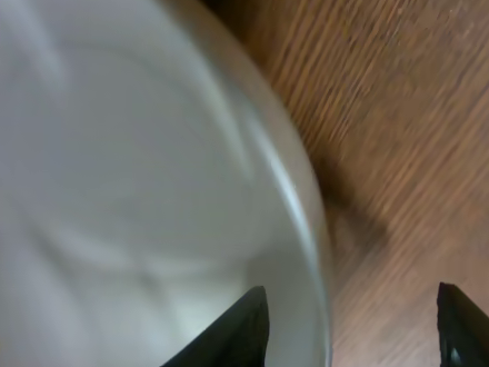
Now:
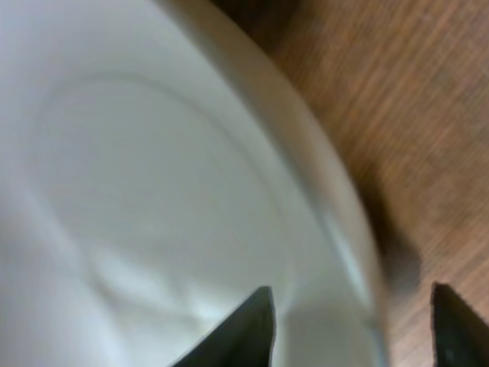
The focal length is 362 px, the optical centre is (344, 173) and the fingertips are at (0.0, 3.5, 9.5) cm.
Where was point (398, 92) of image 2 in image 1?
[326, 36]
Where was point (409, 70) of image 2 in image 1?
[332, 14]
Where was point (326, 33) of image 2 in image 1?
out of view
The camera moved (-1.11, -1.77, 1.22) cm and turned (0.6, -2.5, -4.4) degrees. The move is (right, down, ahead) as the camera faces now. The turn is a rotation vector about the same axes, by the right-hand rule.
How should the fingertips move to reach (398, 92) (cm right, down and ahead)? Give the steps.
Match in image 1: (326, 36)
Lens distortion: small
Corrected for the turn = (326, 36) rotated by (-0.6, 2.5, 4.4) degrees = (352, 40)
Parallax in y = 40 - 92 = -52 px
Pixels from centre = 40 - 173 = -133 px
Depth = (focal length × move down - pixels from centre × move ahead) / parallax = (362 × (-1.77) - (-133) × 1.22) / (-52) = (-640.74 - (-162.26)) / (-52) = -478.48 / (-52) = 9.2 cm
Right of the camera = (x - centre x) × depth / focal length = (398 - 344) × 9.2 / 362 = 1.4 cm
Down from the camera = (y - centre y) × depth / focal length = (92 - 173) × 9.2 / 362 = -2.1 cm
From the fingertips = (right, down, depth) - fingertips = (1.4, -2.1, 9.2) - (0.0, 3.5, 9.5) = (1.4, -5.6, -0.3) cm
Is that point where the fingertips would close? no
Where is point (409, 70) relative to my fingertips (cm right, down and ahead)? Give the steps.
Match in image 1: (332, 14)
Lens distortion: small
Corrected for the turn = (332, 14) rotated by (-0.6, 2.5, 4.4) degrees = (360, 19)
Parallax in y = 19 - 70 = -51 px
Pixels from centre = 19 - 173 = -154 px
Depth = (focal length × move down - pixels from centre × move ahead) / parallax = (362 × (-1.77) - (-154) × 1.22) / (-51) = (-640.74 - (-187.88)) / (-51) = -452.86 / (-51) = 8.9 cm
Right of the camera = (x - centre x) × depth / focal length = (409 - 344) × 8.9 / 362 = 1.6 cm
Down from the camera = (y - centre y) × depth / focal length = (70 - 173) × 8.9 / 362 = -2.5 cm
From the fingertips = (right, down, depth) - fingertips = (1.6, -2.5, 8.9) - (0.0, 3.5, 9.5) = (1.6, -6.0, -0.6) cm
Is that point where the fingertips would close? no
